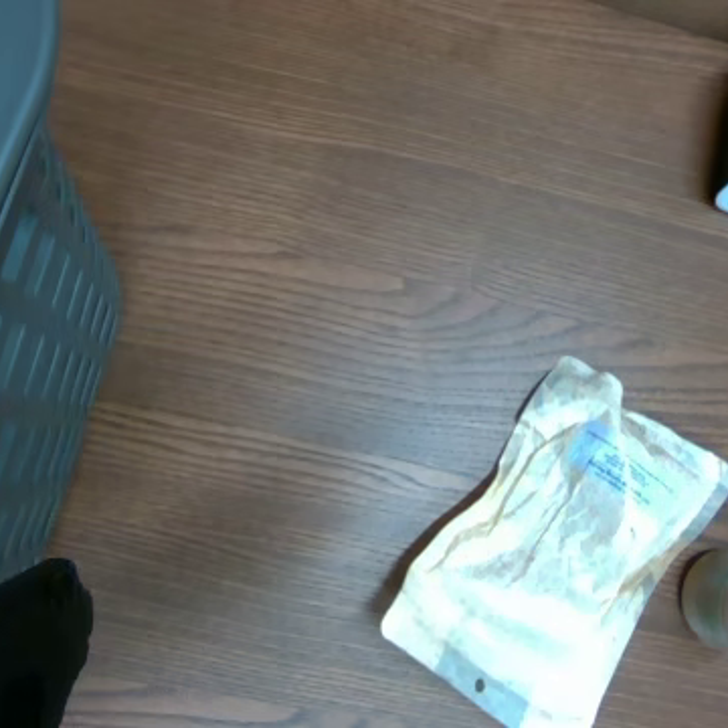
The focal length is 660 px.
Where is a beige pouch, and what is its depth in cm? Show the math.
Position in the image: (530, 583)
Edges: (482, 496), (642, 610)
Span in pixels = sqrt((642 - 482)**2 + (610 - 496)**2) = 196 px
Physical span ~ 12.3 cm
Depth = focal length * physical span / span in pixels = 660 * 12.3 / 196 = 41.4 cm
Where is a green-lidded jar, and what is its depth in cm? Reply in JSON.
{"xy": [718, 599], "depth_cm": 40.4}
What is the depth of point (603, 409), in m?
0.441
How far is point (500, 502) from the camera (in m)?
0.427
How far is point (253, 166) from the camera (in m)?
0.452
